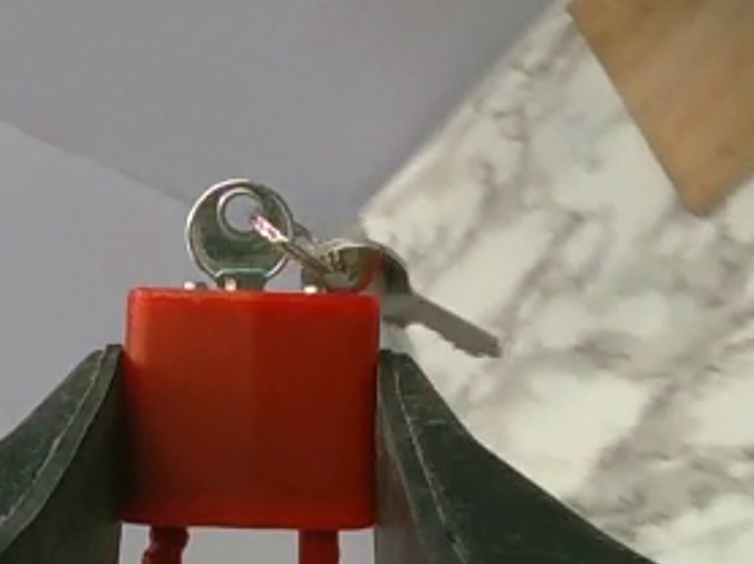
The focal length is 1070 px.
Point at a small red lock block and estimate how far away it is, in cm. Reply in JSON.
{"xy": [248, 383], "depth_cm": 13.5}
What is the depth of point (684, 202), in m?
0.661
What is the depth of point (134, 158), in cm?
83.6
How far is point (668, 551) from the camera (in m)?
0.599
